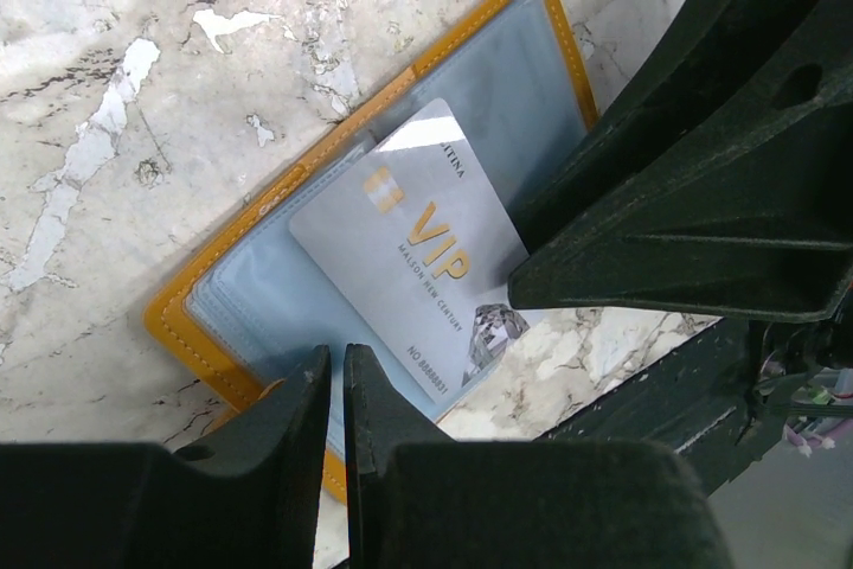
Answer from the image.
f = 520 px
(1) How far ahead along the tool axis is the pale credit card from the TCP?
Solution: That'd be 2.5cm.
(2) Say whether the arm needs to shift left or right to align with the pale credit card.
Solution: Right, I think.
